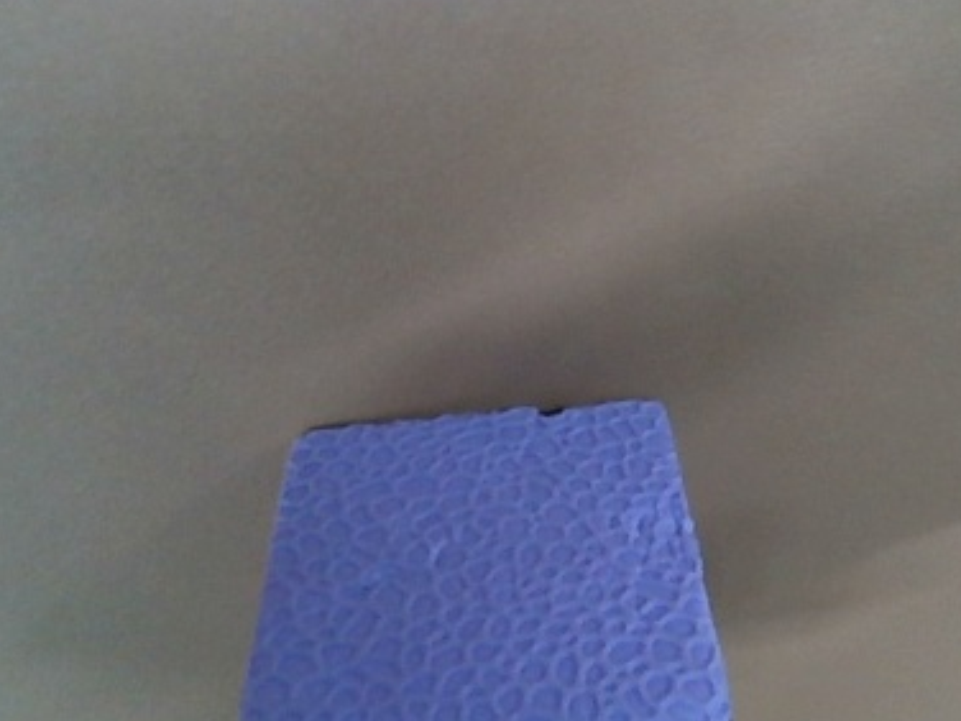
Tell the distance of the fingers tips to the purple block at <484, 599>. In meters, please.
Estimated at 0.045 m.
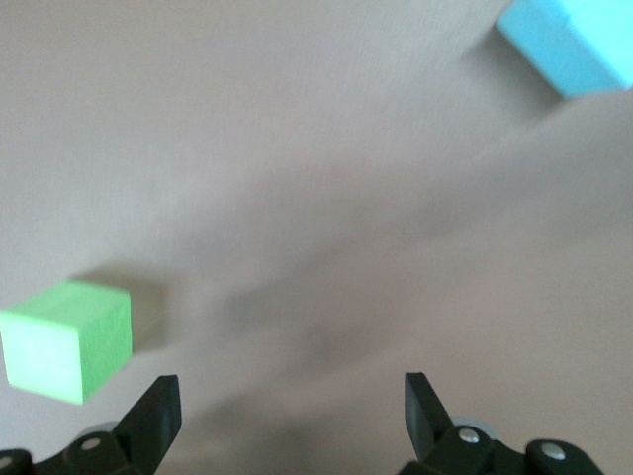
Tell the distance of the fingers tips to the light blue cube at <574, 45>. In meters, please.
Estimated at 0.198 m.
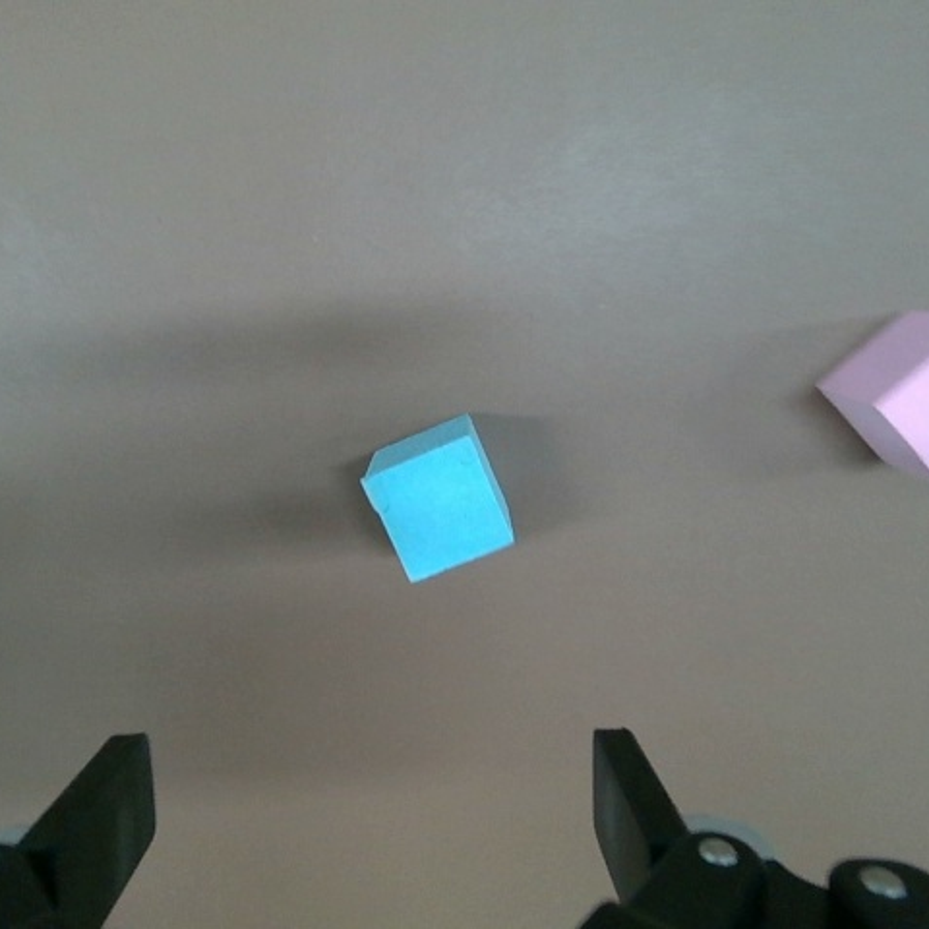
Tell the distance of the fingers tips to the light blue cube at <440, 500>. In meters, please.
Estimated at 0.217 m.
